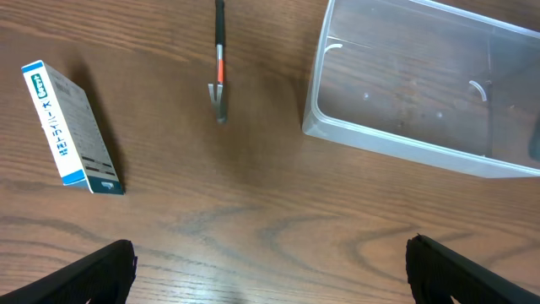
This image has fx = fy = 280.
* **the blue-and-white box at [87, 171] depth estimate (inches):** 10.4
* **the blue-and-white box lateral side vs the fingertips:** left
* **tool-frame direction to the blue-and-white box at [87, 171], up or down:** down
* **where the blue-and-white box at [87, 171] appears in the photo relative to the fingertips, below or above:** above
